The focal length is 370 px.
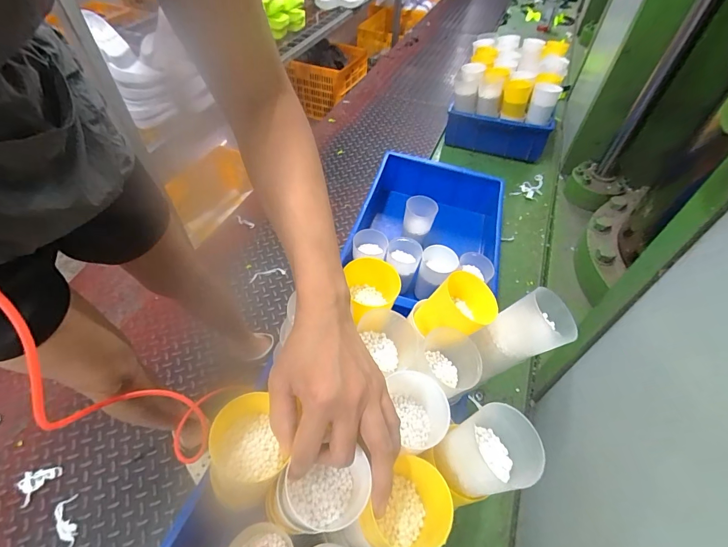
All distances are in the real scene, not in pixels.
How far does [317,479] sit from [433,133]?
1987mm

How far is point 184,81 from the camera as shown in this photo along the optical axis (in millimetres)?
1256

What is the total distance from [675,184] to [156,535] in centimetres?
120.6

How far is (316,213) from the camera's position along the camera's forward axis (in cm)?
32.1

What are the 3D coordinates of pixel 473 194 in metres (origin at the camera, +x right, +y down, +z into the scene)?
(0.245, -0.177, 0.821)

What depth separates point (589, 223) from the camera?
2.444ft

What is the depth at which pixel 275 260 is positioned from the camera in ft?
4.338

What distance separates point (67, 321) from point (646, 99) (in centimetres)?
107.9

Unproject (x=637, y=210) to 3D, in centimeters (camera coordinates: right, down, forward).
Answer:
(53.2, -12.2, 71.4)

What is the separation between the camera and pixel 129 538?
796 mm

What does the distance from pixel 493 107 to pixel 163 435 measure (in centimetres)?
121.6

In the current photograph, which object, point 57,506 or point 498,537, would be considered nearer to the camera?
point 498,537

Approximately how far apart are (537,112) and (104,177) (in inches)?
38.23

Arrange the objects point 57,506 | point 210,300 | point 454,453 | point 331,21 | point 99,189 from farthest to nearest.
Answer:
point 331,21 > point 210,300 > point 57,506 > point 99,189 > point 454,453

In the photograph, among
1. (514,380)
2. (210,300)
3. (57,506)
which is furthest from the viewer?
(210,300)

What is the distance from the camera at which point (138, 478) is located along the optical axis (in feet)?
2.844

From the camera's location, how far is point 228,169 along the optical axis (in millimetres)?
2078

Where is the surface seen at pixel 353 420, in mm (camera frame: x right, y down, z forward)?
(-7, 106, 265)

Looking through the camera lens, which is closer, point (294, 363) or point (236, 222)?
point (294, 363)

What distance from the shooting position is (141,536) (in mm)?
797

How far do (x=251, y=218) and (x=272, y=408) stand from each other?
4.141 ft

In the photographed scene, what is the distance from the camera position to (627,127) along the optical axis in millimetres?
773
